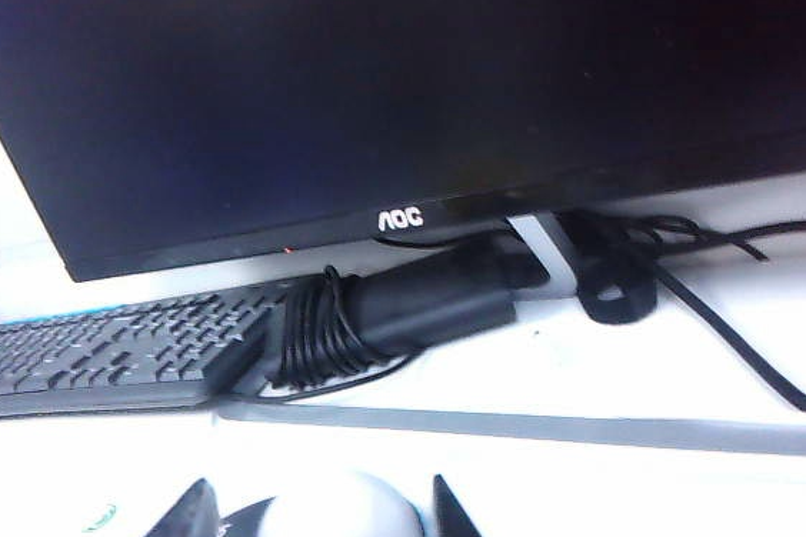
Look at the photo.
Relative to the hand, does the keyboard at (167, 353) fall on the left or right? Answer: left
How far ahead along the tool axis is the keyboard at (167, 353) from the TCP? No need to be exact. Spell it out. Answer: twenty-five centimetres
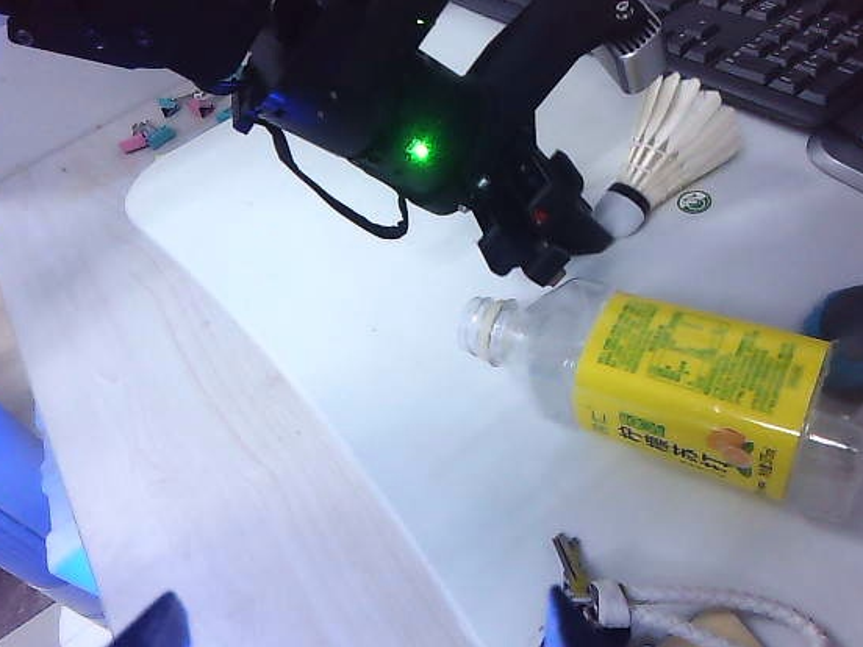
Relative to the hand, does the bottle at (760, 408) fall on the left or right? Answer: right
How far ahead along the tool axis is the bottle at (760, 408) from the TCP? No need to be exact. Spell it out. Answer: fourteen centimetres
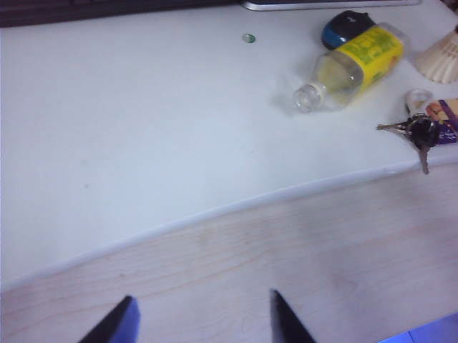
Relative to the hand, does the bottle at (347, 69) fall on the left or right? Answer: right
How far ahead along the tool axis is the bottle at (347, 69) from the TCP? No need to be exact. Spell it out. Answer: thirty-one centimetres
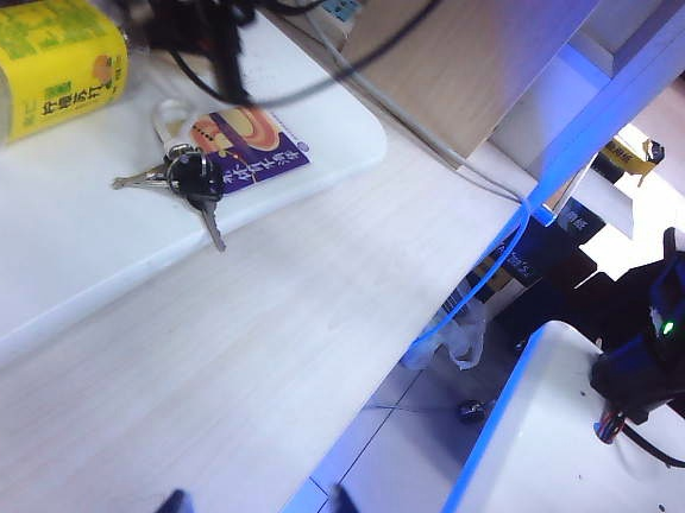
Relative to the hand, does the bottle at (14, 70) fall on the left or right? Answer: left
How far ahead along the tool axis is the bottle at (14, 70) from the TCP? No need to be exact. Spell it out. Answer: twenty-three centimetres
